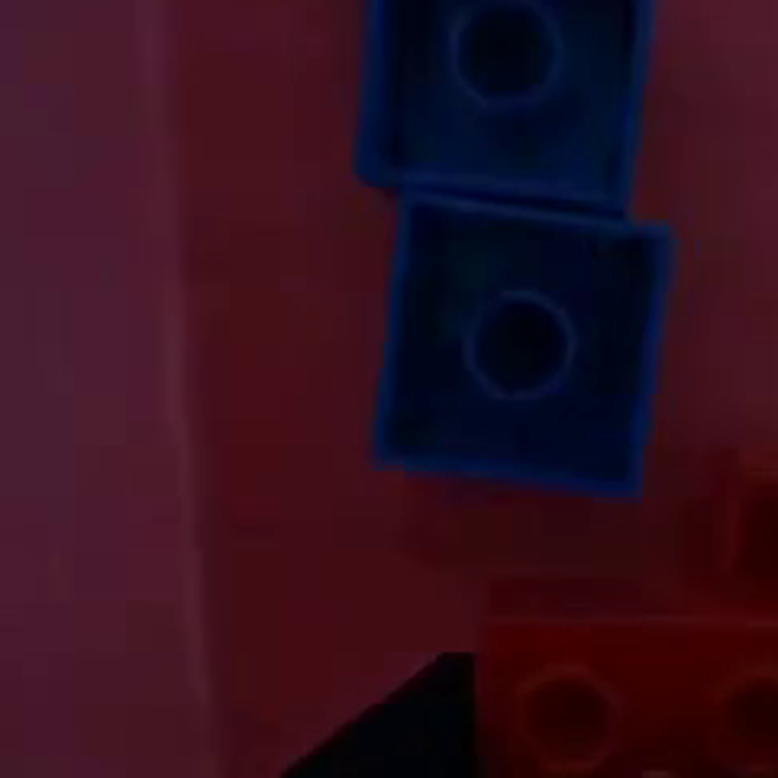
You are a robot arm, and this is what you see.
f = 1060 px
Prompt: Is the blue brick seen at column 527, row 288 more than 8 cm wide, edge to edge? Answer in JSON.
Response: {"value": false}

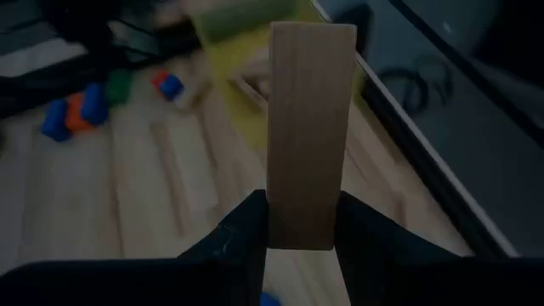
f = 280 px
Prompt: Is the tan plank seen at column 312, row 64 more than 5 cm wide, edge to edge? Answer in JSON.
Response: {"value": false}

